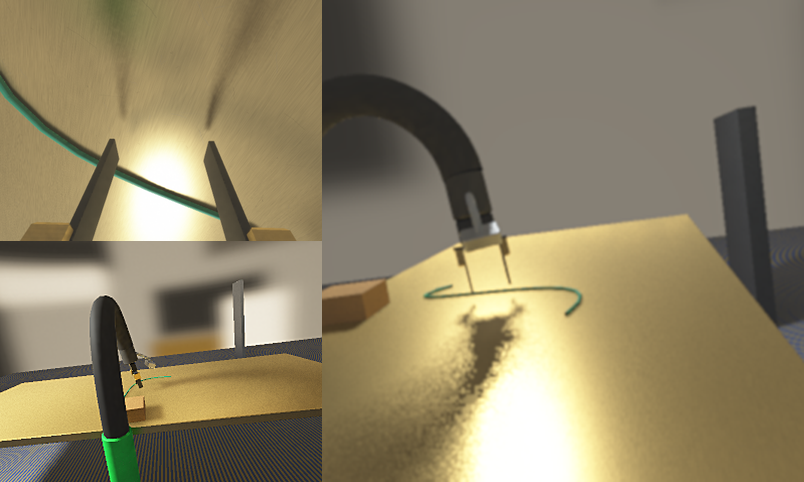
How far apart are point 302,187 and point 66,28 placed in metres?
0.231

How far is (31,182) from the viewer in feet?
0.527

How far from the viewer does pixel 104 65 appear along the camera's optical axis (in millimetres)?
105

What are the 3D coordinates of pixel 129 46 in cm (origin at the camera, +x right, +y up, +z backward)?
(-2.2, 5.1, -9.9)

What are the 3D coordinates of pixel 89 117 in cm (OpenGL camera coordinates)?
(-6.1, 0.3, -12.3)

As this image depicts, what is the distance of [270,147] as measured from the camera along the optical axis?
119 millimetres

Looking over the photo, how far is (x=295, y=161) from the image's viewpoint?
0.121 meters

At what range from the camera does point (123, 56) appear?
10.2 centimetres

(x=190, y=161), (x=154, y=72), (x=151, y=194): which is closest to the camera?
(x=154, y=72)

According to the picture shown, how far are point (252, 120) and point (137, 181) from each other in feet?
0.374

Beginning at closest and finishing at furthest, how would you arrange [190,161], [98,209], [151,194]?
[98,209] < [190,161] < [151,194]

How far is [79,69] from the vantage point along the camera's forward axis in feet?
0.355

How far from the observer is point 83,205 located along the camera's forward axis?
0.063 m

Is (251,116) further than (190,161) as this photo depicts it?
No

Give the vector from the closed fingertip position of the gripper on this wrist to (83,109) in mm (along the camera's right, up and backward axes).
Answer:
(-64, 31, -14)

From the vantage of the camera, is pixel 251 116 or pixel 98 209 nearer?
pixel 98 209

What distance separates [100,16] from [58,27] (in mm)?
31

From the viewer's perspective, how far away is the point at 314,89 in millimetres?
99

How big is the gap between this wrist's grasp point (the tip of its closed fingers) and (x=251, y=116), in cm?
7.3

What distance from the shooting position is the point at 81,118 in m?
0.124

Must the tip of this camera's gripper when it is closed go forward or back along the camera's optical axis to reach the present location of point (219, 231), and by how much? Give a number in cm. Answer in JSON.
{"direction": "forward", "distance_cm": 5.8}

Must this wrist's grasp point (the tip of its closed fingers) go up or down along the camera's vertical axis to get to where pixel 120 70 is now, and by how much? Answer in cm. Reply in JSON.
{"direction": "up", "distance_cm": 5.8}

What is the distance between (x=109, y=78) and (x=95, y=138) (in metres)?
0.056

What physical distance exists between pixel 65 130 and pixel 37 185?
0.287 ft

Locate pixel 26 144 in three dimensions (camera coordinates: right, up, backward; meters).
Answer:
(-0.130, -0.024, -0.141)

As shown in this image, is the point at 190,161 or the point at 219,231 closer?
the point at 190,161

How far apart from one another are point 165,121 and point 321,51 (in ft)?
0.360
